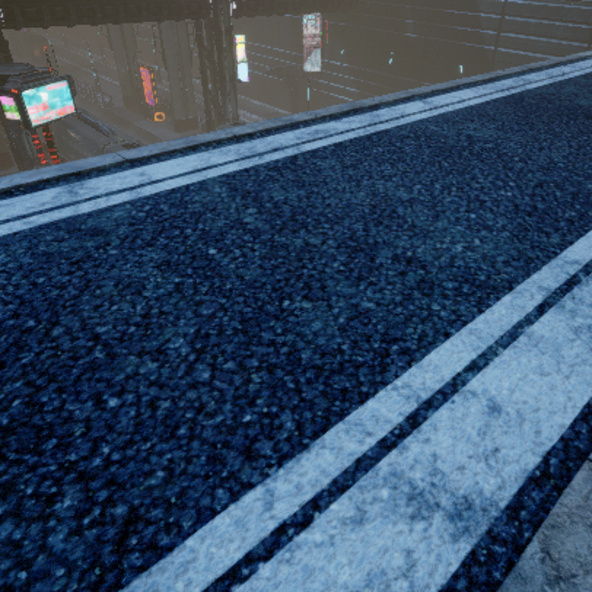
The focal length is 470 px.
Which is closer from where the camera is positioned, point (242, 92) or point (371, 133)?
point (371, 133)

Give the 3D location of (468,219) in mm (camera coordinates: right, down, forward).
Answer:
(1410, -623, 3659)

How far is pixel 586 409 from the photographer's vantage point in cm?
215

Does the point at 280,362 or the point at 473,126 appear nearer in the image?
the point at 280,362

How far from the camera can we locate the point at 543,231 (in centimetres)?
350

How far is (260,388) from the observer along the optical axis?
2.27 m

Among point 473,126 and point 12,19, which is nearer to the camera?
point 473,126

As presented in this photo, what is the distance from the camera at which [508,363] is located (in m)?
2.36

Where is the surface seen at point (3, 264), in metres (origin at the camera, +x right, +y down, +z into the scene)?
(-1.87, -0.21, 3.18)

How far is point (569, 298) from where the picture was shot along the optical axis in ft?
9.18

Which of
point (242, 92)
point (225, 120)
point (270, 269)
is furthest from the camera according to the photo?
point (242, 92)

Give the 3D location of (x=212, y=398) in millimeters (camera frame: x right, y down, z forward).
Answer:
(-379, 475, 2225)

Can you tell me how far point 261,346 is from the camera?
251 cm

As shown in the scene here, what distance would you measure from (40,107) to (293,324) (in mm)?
20869

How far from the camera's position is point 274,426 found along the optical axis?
2088 mm

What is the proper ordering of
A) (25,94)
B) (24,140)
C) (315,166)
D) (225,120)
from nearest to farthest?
1. (315,166)
2. (25,94)
3. (24,140)
4. (225,120)

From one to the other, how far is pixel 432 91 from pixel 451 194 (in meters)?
3.98

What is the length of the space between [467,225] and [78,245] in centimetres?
288

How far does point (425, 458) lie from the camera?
1.93 m

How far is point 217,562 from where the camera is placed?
1645 millimetres

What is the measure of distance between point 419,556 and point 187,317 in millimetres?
1697

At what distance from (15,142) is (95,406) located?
102 feet

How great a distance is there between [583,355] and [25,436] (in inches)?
107
